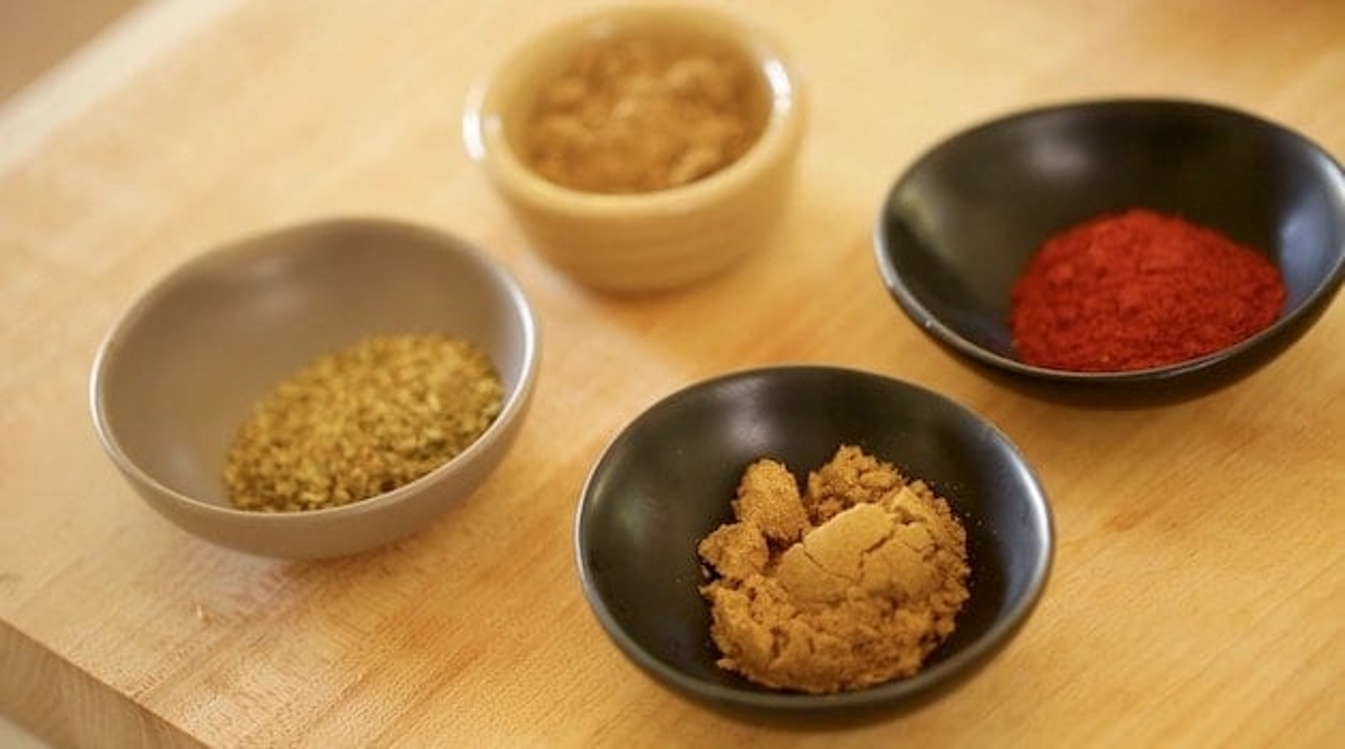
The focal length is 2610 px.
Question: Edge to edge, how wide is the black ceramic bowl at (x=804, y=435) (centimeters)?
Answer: 9.6 centimeters

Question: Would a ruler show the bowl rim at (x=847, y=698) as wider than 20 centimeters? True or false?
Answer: false

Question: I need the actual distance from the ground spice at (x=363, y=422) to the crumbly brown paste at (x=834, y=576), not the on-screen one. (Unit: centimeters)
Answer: 12.3 centimeters

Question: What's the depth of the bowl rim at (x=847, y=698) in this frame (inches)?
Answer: 18.8 inches

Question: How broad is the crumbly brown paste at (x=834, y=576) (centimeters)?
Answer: 5.1 centimeters

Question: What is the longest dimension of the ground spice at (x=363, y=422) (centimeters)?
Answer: 6.4 centimeters

